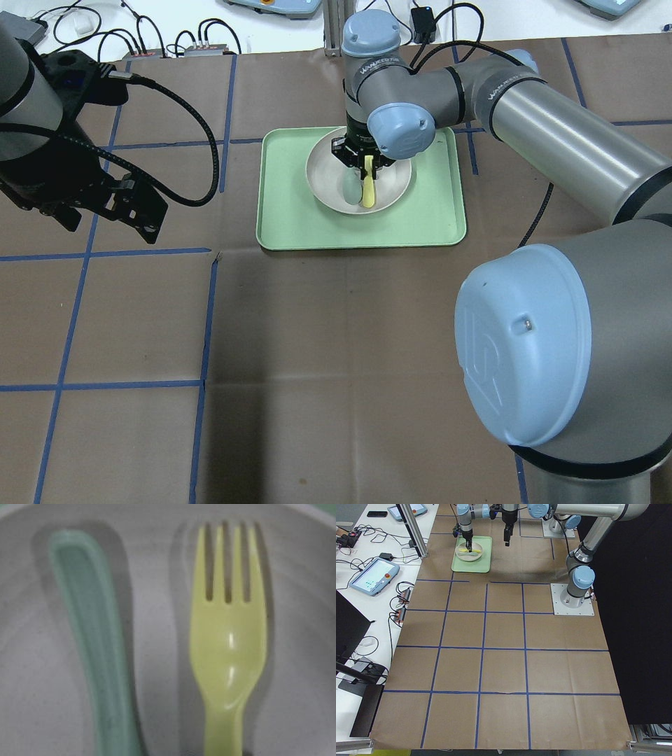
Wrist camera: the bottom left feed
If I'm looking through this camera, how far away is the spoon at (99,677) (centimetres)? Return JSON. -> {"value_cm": 14.5}
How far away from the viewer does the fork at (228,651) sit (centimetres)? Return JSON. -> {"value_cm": 14.0}
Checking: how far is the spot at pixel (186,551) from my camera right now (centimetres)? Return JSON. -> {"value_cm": 13.8}
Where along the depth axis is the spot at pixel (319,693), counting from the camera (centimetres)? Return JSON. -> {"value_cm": 14.7}
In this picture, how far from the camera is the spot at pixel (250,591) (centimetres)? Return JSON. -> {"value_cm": 13.7}
